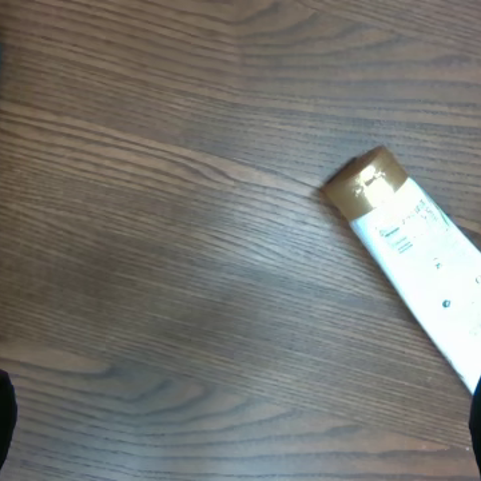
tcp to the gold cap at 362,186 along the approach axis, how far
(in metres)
I'd say 0.208 m.
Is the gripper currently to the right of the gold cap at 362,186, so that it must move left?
no
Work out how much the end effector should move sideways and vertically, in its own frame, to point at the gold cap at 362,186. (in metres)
The gripper should go 0.086 m right and 0.022 m down.
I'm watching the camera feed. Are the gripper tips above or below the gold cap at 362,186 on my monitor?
In the photo, the gripper tips are below the gold cap at 362,186.
